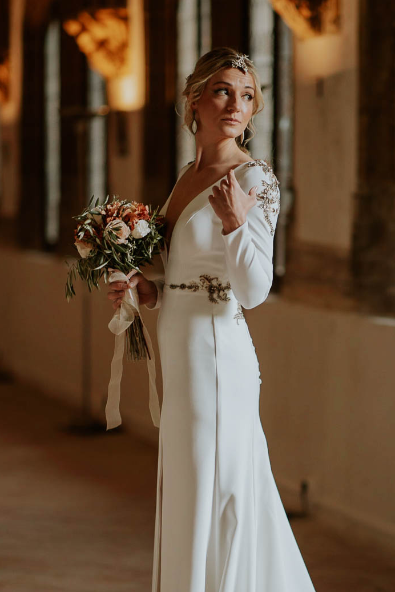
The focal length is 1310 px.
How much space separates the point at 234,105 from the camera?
3.66m

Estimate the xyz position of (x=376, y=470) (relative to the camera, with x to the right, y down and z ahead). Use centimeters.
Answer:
(86, 84, 628)

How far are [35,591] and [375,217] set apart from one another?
95.2 inches

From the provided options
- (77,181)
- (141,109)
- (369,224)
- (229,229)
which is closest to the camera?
(229,229)

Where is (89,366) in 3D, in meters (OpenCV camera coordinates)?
(-0.86, 0.56, 10.47)

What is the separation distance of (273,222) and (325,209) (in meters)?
3.23

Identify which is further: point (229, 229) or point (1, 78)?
point (1, 78)

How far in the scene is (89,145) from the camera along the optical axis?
1134cm

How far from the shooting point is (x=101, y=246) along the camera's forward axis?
3734 mm

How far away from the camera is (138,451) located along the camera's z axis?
8922 millimetres

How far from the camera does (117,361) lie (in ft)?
12.8

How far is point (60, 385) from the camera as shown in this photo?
11221 millimetres

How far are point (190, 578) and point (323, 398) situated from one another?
3249mm

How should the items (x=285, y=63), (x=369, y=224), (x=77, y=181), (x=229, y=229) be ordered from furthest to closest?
(x=77, y=181) → (x=285, y=63) → (x=369, y=224) → (x=229, y=229)

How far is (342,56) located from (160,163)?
10.2ft

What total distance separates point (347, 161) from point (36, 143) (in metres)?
6.25

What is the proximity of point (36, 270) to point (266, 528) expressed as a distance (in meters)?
8.33

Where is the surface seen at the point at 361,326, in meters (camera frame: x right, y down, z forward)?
(0.80, 0.15, 6.42)

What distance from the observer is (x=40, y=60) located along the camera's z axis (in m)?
12.1

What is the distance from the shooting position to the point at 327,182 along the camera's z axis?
6.82 m

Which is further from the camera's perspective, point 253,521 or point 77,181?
point 77,181

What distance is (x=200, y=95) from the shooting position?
145 inches

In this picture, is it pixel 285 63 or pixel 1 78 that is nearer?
pixel 285 63
